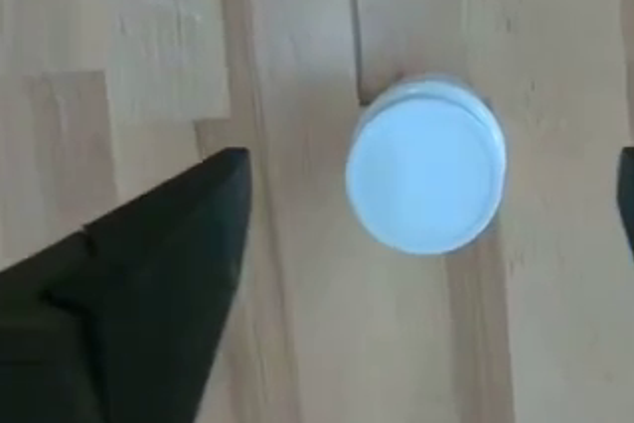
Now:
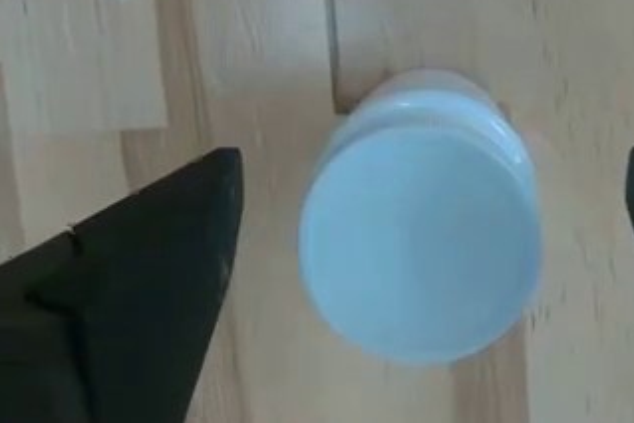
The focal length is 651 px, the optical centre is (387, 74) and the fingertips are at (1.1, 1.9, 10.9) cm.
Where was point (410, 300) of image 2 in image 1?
[423, 212]
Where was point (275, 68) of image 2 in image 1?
[313, 72]
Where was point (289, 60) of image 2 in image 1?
[324, 66]
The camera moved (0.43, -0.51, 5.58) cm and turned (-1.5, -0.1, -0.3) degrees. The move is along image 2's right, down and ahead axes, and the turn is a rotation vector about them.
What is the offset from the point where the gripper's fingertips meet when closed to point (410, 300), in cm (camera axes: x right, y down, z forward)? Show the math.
In image 1: (423, 212)
Lens distortion: small
Without the rotation = (423, 212) rotated by (1.5, 0.1, 0.3) degrees = (423, 194)
Disparity in y = 194 - 300 = -106 px
Pixels from centre = 194 - 74 = 120 px
Depth = (focal length * move down - pixels from centre * move ahead) / disparity = (651 * (-0.51) - 120 * 5.58) / (-106) = (-332.01 - 669.6) / (-106) = -1001.61 / (-106) = 9.4 cm
Right of the camera = (x - centre x) * depth / focal length = (410 - 387) * 9.4 / 651 = 0.3 cm
Down from the camera = (y - centre y) * depth / focal length = (300 - 74) * 9.4 / 651 = 3.3 cm
Offset = (right, down, depth) - fingertips = (0.3, 3.3, 9.4) - (1.1, 1.9, 10.9) = (-0.8, 1.4, -1.5) cm
Would the fingertips close on that exact spot? yes
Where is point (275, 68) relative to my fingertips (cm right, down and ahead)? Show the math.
In image 1: (313, 72)
Lens distortion: small
Without the rotation = (313, 72) rotated by (1.5, 0.1, 0.3) degrees = (314, 55)
Disparity in x = 314 - 275 = 39 px
Pixels from centre = 314 - 387 = -73 px
Depth = (focal length * move right - pixels from centre * move ahead) / disparity = (651 * 0.43 - (-73) * 5.58) / 39 = (279.93 - (-407.34)) / 39 = 687.27 / 39 = 17.6 cm
Right of the camera = (x - centre x) * depth / focal length = (275 - 387) * 17.6 / 651 = -3.0 cm
Down from the camera = (y - centre y) * depth / focal length = (68 - 74) * 17.6 / 651 = -0.2 cm
Offset = (right, down, depth) - fingertips = (-3.0, -0.2, 17.6) - (1.1, 1.9, 10.9) = (-4.1, -2.1, 6.7) cm
Would the fingertips close on that exact spot? no
